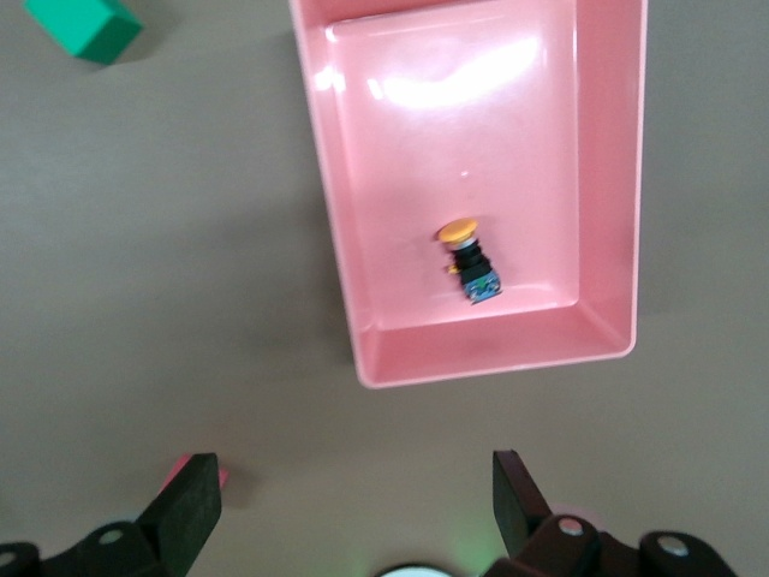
approach-axis distance from fingertips to the green cube: 22.9 cm
fingertip-to-button displacement: right by 9.2 cm / up by 5.8 cm / forward by 29.2 cm
the green cube lateral side relative to the gripper: left
wrist image vertical delta from the gripper's centerline to the green cube: up by 24.4 cm
the pink bin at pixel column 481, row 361 left or right of hand: right
